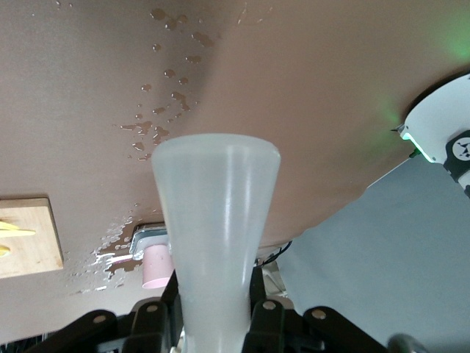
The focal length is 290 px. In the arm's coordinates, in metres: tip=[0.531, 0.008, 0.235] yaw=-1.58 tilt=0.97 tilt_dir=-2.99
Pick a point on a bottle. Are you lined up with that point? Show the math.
Bottle: pixel (217, 221)
Spot straight below the gripper: (165, 28)
Gap right in the picture ~ 0.006 m
Gap up in the picture ~ 0.060 m, ignoring height (the point only appears below the landing spot because of the viewpoint)
Picture right, in the arm's axes = (cos(yaw), sin(yaw)) = (cos(-1.58), sin(-1.58)) = (-0.009, -1.000)
Picture up, in the arm's axes = (-sin(yaw), cos(yaw)) = (1.000, -0.009)
Move = gap right * picture right + gap up * picture up = 0.006 * (-0.009, -1.000) + 0.060 * (1.000, -0.009) = (0.060, -0.007) m
New position = tip + move = (0.531, 0.008) + (0.060, -0.007) = (0.591, 0.001) m
Distance to move = sqrt(0.060**2 + (-0.007)**2) = 0.060 m
Lined up (within 0.02 m)? 0.060 >= 0.02, so no
